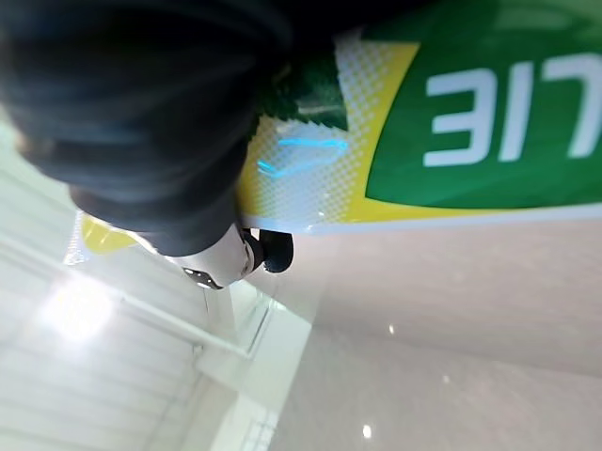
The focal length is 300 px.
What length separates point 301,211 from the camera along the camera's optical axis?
98 mm

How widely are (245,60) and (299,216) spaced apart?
4.9 centimetres

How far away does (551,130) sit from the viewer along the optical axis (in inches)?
2.50

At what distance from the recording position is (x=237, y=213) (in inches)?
4.15

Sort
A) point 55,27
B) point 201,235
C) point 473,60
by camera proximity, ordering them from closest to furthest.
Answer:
point 55,27 < point 473,60 < point 201,235

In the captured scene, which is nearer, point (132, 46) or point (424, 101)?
point (132, 46)

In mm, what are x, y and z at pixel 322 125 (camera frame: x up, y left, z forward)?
(31, -10, 81)

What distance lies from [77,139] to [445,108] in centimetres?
7.7

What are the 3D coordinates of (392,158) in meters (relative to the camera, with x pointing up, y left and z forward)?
(0.021, -0.028, 0.078)

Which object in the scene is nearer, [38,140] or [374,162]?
[38,140]

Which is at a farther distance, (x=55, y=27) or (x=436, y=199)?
(x=436, y=199)

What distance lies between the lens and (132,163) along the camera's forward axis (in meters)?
0.057

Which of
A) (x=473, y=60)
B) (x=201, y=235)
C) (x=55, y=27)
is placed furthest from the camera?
(x=201, y=235)

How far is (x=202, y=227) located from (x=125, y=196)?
2.3 cm

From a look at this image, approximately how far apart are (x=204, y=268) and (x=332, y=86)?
7.0 centimetres

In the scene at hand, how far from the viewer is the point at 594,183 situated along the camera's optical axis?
0.213 ft

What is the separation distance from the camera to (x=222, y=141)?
6.9cm

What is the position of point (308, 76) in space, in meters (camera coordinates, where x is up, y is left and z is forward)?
(0.041, -0.006, 0.076)

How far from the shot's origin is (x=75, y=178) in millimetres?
61

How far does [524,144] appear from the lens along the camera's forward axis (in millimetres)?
67

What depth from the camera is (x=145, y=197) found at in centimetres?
6.8

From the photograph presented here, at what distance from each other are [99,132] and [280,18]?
4.4 centimetres
